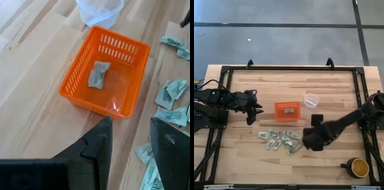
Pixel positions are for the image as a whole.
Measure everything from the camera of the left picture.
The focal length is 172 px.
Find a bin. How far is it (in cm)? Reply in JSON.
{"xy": [74, 86], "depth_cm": 29.4}
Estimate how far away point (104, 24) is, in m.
0.364
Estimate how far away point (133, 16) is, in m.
0.420
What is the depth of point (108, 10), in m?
0.408
